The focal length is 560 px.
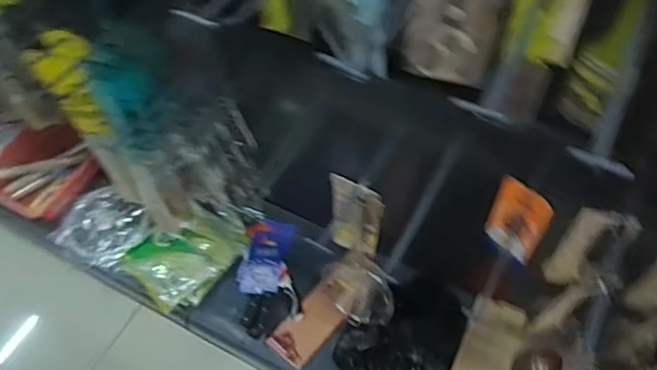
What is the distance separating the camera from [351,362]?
1304mm

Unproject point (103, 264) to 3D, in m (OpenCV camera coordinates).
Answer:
(-0.614, 0.216, 1.539)

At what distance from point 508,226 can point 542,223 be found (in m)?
0.052

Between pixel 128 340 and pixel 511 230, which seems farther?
pixel 128 340

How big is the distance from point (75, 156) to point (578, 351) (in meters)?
1.437

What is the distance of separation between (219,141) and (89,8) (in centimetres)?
38.8

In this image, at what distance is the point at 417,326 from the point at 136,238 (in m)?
0.812

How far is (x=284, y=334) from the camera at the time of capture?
139.3 cm

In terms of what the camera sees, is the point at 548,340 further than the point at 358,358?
No

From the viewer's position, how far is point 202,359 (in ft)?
5.529

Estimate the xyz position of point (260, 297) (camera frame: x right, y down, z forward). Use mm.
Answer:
(-175, 290, 1442)

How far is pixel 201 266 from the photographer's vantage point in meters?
1.466

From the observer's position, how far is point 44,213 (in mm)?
1629

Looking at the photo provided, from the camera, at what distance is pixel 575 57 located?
688 mm

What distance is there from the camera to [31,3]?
3.422 feet

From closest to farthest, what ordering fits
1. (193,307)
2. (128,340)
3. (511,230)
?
(511,230) < (193,307) < (128,340)

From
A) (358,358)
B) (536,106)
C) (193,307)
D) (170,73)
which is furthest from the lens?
(193,307)

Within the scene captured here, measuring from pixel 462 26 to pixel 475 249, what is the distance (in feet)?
2.237

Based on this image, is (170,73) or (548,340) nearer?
(548,340)

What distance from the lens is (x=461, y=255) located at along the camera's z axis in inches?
51.30

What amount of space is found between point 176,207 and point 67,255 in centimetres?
51.3

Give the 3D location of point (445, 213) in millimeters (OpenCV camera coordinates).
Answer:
(276, 67, 1300)

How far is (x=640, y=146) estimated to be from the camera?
734mm
